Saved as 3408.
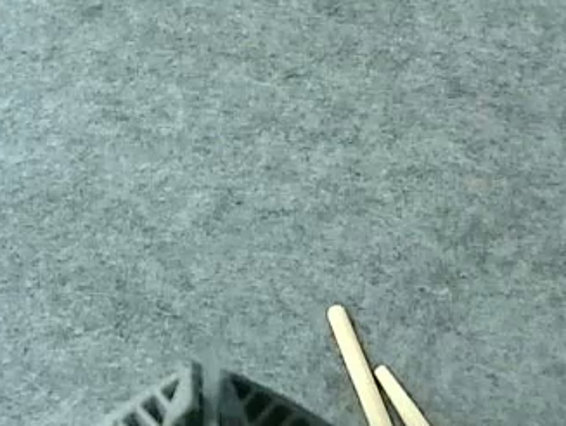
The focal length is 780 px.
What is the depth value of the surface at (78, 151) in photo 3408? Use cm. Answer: 27.0 centimeters
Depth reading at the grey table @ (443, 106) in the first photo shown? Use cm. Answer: 27.3 centimeters
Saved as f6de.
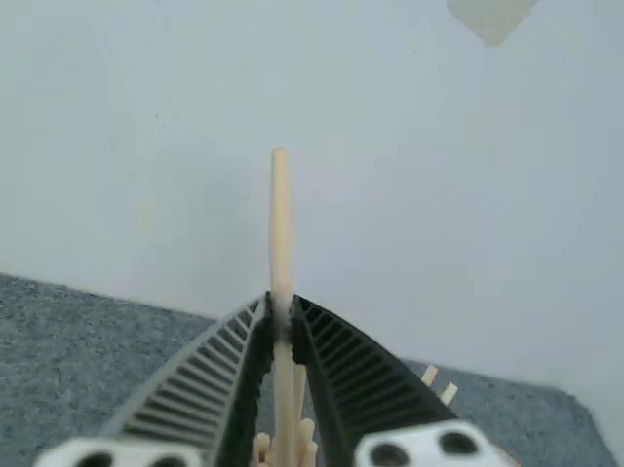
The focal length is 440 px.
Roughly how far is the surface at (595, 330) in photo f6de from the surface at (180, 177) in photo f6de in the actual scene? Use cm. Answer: 55.5 centimeters
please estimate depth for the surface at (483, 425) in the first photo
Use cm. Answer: 20.8 centimeters
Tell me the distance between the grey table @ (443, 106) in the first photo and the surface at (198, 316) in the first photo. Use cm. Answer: 11.3 centimeters
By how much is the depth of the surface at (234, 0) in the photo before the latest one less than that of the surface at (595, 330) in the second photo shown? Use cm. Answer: 26.7 centimeters
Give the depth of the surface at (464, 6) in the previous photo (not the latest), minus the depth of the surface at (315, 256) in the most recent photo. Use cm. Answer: -12.1 centimeters
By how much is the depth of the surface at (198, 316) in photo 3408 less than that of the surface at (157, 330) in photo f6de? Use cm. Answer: 18.0 centimeters
